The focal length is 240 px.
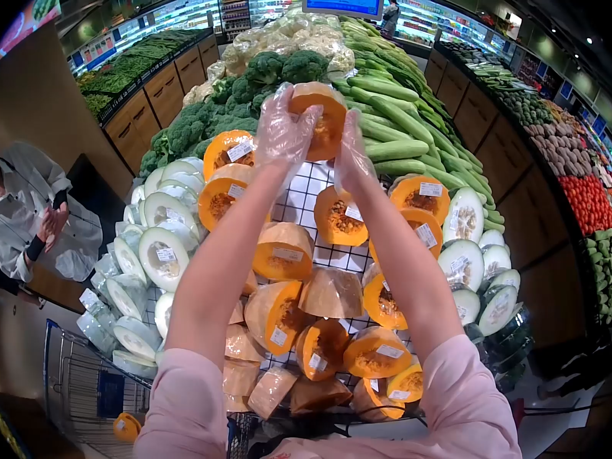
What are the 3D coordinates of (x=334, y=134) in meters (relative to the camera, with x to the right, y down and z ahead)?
(0.055, -0.187, 0.432)

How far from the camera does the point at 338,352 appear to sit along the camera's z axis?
1.751 ft

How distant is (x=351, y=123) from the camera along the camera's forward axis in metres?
0.376

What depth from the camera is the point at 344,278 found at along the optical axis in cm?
46.7

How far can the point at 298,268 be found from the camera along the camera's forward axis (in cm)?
49.8

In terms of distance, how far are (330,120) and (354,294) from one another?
347mm

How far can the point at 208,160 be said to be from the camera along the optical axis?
0.521 meters

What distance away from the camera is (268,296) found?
45.1cm

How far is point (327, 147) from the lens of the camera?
1.485 feet

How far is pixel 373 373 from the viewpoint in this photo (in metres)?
0.497

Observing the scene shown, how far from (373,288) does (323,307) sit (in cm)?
13.1

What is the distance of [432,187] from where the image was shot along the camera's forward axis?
0.486 meters

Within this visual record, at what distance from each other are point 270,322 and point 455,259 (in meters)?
0.466

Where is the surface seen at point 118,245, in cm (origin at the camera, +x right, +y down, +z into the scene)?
(-56.4, 4.3, 54.2)

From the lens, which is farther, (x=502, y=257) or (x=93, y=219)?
(x=93, y=219)

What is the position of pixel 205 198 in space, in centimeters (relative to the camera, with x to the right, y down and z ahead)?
(-21.2, -6.7, 46.1)

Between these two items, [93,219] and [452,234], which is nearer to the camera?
[452,234]

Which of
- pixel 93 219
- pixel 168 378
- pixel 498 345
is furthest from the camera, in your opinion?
pixel 93 219

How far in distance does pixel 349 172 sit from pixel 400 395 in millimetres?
573

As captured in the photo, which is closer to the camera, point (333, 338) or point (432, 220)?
point (432, 220)

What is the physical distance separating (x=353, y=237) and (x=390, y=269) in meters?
0.197

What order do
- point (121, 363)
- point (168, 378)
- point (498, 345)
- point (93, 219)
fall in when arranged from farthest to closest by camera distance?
1. point (93, 219)
2. point (498, 345)
3. point (121, 363)
4. point (168, 378)

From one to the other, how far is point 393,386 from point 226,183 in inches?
24.73
